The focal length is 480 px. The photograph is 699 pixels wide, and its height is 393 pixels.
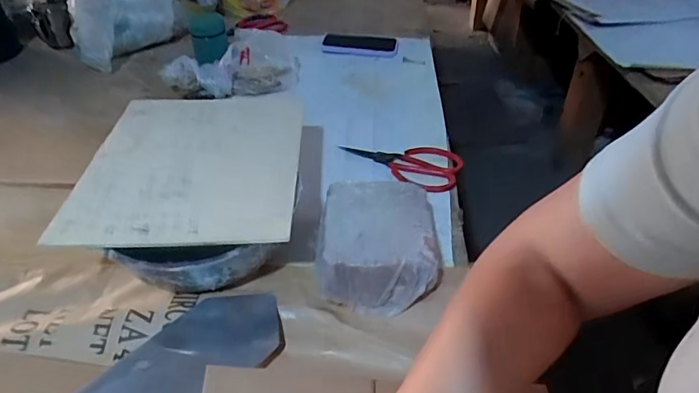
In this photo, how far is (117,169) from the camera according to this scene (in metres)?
0.55

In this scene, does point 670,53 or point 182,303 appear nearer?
point 182,303

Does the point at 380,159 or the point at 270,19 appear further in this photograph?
the point at 270,19

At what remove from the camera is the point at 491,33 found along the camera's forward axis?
2355 mm

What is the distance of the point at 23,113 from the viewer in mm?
844

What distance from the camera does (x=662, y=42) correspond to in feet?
4.56

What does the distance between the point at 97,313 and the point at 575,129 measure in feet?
4.52

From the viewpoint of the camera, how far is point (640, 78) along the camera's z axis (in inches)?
43.47

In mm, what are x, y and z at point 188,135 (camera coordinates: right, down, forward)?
(-202, -77, 610)

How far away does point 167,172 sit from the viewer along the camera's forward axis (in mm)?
547

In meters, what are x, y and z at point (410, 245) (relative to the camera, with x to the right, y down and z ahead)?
(0.060, 0.048, 0.477)

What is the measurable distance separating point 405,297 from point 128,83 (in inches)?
28.96

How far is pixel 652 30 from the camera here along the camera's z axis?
138.4 cm

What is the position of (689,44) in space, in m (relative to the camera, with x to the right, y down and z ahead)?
(0.980, -0.440, 1.398)

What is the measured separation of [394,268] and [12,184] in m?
0.58

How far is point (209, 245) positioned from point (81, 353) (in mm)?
160

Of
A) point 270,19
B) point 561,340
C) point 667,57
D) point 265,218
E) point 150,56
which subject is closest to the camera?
point 561,340

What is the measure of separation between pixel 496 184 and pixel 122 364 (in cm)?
155.3

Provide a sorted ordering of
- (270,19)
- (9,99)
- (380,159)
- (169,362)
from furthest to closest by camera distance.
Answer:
(270,19), (9,99), (380,159), (169,362)

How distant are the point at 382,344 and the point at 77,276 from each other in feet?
1.13

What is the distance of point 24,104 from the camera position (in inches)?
34.50

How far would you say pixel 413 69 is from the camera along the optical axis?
3.126 feet

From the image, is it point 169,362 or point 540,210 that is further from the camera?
point 169,362
